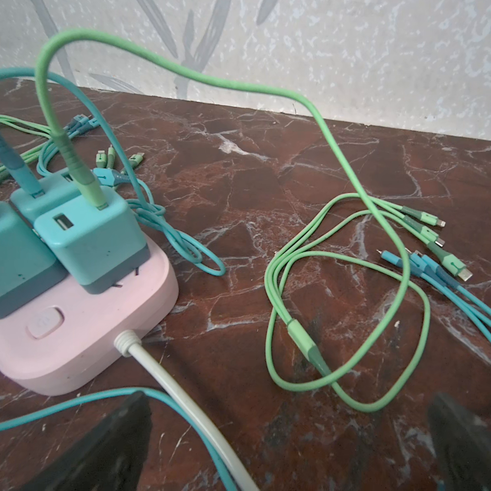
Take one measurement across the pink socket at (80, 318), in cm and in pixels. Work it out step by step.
Real span ≈ 5.7 cm
Endpoints: (65, 278), (101, 371)
Span in pixels = √((101 − 65)² + (371 − 278)²) = 100 px
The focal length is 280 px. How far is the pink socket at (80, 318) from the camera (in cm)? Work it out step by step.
Distance from the camera = focal length × real span ÷ span in pixels = 280 × 5.7 ÷ 100 = 16.0 cm
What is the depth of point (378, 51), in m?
0.361
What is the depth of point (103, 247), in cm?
15.1
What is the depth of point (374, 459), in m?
0.144
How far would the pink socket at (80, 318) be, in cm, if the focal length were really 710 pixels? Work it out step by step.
Distance from the camera = focal length × real span ÷ span in pixels = 710 × 5.7 ÷ 100 = 40.5 cm
